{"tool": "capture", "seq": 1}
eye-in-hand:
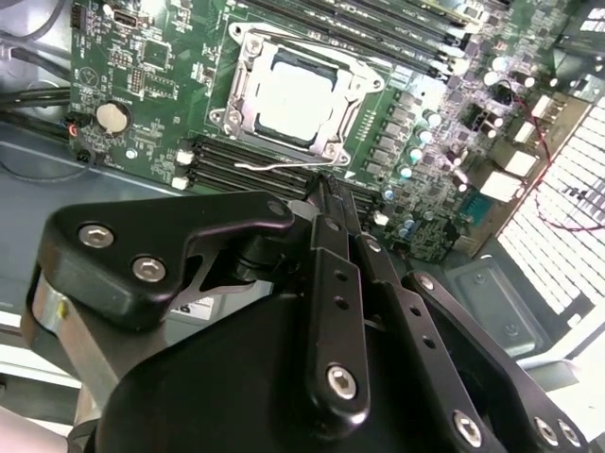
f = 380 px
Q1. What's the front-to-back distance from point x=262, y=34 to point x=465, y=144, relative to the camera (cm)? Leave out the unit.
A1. 3.9

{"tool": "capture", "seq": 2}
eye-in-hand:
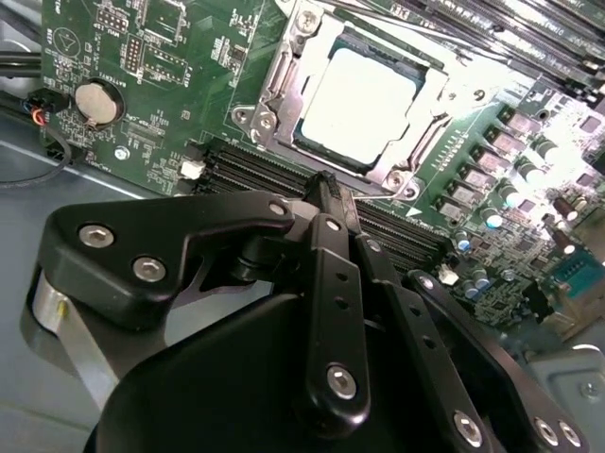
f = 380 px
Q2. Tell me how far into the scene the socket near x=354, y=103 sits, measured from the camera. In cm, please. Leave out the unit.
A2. 16.6

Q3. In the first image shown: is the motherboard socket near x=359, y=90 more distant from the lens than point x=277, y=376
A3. yes

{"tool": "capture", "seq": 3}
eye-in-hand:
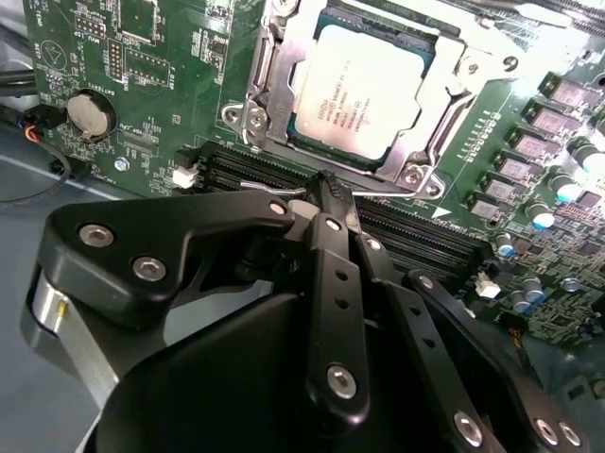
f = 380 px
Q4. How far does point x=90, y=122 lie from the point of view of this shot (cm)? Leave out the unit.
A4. 17.5

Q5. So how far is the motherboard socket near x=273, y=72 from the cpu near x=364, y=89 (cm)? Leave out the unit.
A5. 3.6

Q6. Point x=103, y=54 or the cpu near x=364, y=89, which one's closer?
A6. cpu near x=364, y=89

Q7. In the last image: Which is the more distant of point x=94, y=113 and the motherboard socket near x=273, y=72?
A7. point x=94, y=113

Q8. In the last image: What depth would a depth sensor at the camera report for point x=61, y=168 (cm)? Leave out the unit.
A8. 19.4

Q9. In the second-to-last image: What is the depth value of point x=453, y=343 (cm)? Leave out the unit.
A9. 10.5

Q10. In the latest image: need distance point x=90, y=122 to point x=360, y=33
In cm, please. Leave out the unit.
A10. 13.0

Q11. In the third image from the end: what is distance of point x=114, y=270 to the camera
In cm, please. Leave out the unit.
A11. 6.9

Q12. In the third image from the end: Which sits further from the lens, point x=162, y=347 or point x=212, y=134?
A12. point x=212, y=134

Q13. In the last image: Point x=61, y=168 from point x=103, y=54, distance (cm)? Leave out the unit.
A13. 6.8

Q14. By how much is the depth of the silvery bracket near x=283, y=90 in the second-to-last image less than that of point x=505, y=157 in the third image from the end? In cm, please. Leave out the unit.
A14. 8.3

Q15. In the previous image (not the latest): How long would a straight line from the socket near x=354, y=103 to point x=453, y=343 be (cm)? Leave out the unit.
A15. 10.8

